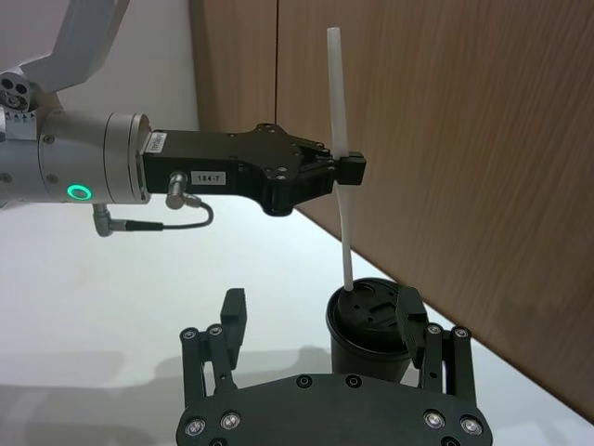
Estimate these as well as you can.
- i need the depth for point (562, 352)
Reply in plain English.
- I'd say 34.8 cm.
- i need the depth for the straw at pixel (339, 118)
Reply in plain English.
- I'd say 23.5 cm.
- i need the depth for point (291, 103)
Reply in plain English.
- I'd say 59.1 cm.
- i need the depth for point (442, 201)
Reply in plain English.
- I'd say 41.3 cm.
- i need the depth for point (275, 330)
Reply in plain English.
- I'd say 42.4 cm.
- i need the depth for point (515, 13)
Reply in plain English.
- I'd say 30.2 cm.
